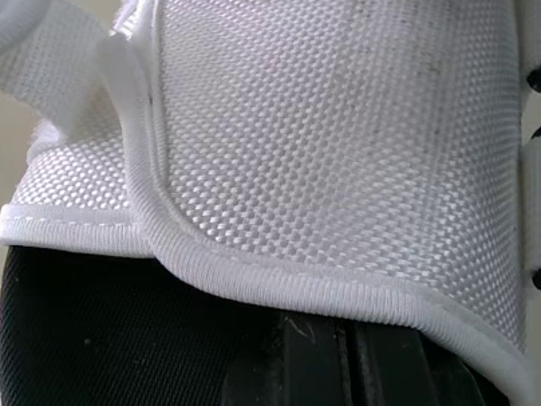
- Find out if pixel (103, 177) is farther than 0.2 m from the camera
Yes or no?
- No
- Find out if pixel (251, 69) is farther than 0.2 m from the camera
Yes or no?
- No
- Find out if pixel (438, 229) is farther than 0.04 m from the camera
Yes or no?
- Yes
